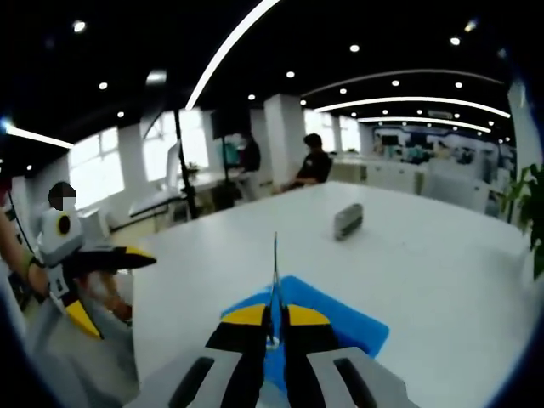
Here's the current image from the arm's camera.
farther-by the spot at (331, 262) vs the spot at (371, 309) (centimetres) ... 13.8
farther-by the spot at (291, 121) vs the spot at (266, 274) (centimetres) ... 326.4
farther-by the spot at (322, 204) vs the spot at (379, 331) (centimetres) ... 58.5
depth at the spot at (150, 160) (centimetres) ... 313.1
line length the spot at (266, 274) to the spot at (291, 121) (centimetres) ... 397.3
